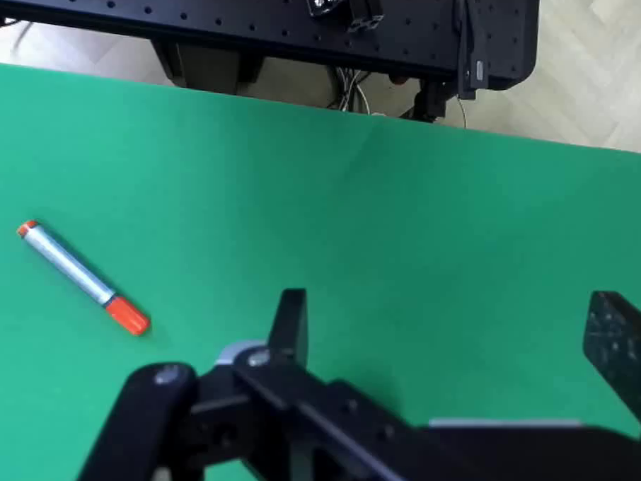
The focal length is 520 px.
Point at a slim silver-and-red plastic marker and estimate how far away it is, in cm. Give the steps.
Position in the image: (78, 272)
Opposite edges: (22, 224), (146, 330)
Span in the image = sqrt((146 - 22)^2 + (330 - 224)^2) = 163 px
Actual span: about 13.2 cm
Distance = focal length * actual span / span in the image = 520 * 13.2 / 163 = 42.1 cm
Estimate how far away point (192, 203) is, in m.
0.469
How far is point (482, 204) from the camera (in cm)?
54.1
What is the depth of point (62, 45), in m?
1.029
